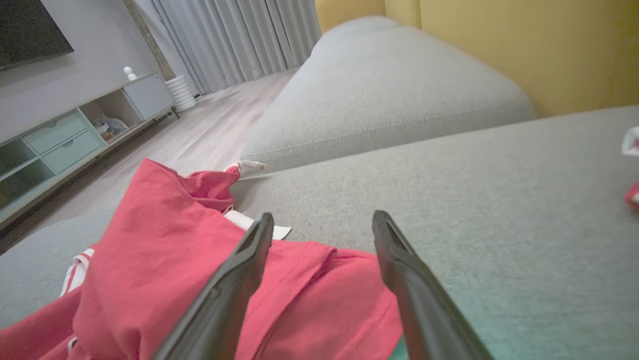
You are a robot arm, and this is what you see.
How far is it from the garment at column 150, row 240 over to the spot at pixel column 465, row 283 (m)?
About 0.175 metres.
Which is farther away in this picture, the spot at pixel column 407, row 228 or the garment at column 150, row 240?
The spot at pixel column 407, row 228.
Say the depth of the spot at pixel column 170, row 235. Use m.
About 0.146 metres.
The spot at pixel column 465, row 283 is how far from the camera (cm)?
About 12.8 centimetres.
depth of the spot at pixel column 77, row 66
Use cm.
About 203.7 centimetres.
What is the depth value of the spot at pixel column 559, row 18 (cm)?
About 35.2 centimetres.
